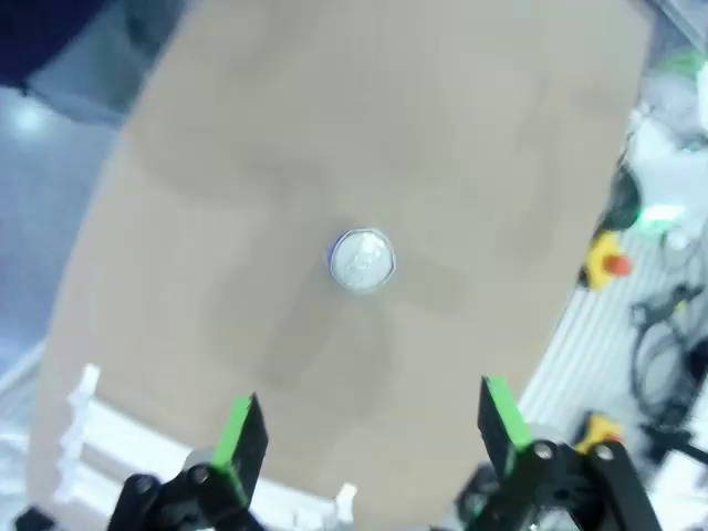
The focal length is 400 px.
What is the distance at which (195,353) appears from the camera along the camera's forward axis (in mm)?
430

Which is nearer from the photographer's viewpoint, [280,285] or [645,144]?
[280,285]

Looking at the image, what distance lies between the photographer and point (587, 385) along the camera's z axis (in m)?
0.683

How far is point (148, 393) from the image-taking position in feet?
1.396

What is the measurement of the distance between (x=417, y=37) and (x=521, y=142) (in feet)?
0.605

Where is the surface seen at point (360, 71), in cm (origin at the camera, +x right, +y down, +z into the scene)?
(-0.2, -24.7, 41.6)

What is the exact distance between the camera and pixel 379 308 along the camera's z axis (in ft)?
1.501

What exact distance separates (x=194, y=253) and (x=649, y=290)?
827 mm

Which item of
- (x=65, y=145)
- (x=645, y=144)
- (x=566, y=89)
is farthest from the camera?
(x=65, y=145)

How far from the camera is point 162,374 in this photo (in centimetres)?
42.6

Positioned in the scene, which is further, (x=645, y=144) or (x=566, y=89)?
(x=645, y=144)

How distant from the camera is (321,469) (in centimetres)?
47.0

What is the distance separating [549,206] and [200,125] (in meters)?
0.437

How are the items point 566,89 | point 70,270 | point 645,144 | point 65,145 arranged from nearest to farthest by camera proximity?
1. point 70,270
2. point 566,89
3. point 645,144
4. point 65,145

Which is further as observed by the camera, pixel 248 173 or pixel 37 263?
pixel 37 263

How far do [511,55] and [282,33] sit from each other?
0.291 meters

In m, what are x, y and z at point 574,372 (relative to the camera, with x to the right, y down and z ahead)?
(0.402, 0.164, 0.673)

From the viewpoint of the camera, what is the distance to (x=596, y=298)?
661mm

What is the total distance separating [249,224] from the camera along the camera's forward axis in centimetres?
42.3

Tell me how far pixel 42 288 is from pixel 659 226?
1.862m

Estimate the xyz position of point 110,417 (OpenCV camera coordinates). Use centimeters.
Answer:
(-31.7, 16.6, 41.6)

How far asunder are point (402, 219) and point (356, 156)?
88 mm

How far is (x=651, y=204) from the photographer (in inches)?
23.93
